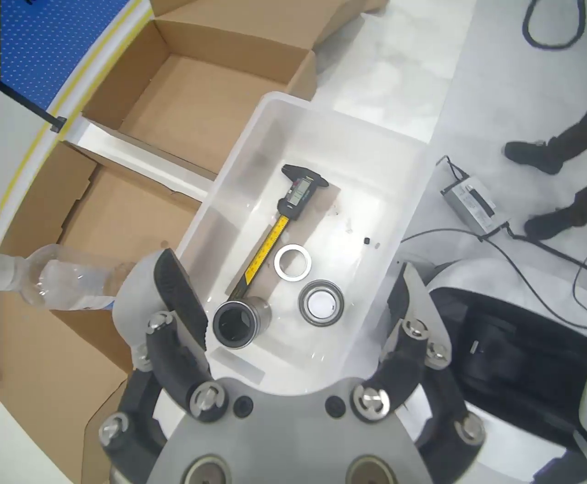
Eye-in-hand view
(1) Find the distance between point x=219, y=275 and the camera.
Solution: 0.314 m
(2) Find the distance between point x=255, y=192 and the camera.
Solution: 0.313 m
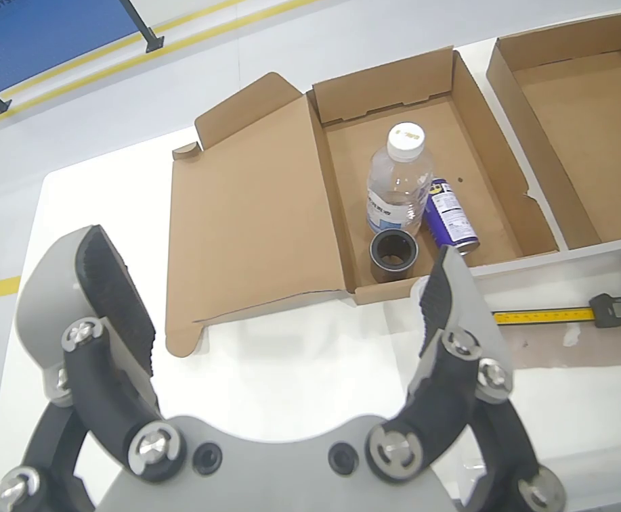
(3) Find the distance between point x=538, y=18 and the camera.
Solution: 1.546 m
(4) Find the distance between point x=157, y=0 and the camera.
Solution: 1.892 m
